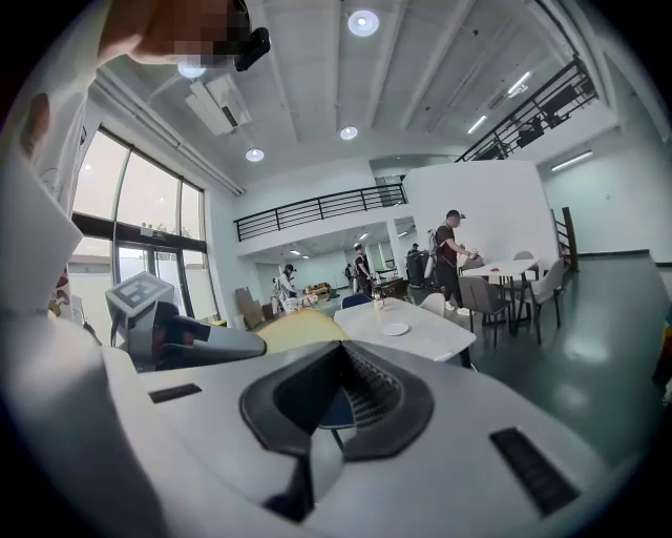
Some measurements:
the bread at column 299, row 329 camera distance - 0.2 m.
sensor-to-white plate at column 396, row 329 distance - 0.9 m.
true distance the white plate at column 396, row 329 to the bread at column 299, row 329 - 0.8 m.
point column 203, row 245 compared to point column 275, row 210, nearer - Point column 203, row 245.
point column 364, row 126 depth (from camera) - 4.7 m.
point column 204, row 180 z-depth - 3.5 m.
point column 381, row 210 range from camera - 4.9 m.
